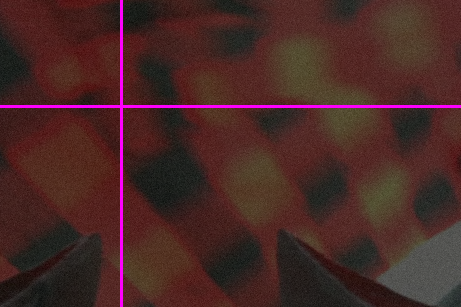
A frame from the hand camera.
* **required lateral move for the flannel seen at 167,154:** Left.
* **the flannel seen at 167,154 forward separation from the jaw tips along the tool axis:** 0.08 metres.
